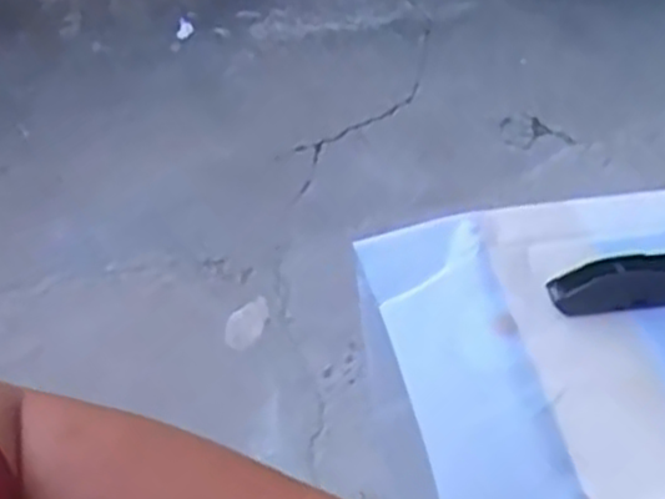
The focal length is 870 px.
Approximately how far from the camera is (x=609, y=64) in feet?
4.450

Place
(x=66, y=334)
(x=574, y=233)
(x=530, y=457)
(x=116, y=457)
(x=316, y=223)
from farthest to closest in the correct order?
(x=316, y=223), (x=66, y=334), (x=574, y=233), (x=530, y=457), (x=116, y=457)

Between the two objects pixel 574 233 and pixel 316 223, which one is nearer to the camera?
pixel 574 233

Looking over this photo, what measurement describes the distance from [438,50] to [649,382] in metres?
1.036

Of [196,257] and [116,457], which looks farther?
[196,257]

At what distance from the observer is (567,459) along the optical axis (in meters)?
0.395

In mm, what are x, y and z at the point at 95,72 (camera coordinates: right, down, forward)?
(-358, -267, 1333)

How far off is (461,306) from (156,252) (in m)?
0.710

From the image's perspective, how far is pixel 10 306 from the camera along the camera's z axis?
3.470ft

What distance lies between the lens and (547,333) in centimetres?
44.4

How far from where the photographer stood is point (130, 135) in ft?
4.094

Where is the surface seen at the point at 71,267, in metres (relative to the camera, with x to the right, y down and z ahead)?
(-0.322, 0.022, 1.091)

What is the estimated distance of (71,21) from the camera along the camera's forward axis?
4.520 ft

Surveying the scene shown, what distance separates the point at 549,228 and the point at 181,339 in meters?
0.617

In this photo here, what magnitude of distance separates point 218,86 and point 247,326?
44.3cm

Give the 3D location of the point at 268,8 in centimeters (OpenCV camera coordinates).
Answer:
(-10.6, -40.4, 146.6)

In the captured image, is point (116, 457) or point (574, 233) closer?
point (116, 457)

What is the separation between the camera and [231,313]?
1.057m

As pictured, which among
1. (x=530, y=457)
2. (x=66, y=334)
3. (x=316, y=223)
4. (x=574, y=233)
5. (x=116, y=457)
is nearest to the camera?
(x=116, y=457)

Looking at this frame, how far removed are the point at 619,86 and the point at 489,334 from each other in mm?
988

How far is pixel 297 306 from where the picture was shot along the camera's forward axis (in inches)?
41.52

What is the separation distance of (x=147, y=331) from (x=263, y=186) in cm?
26.3

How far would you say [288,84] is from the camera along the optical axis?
52.85 inches
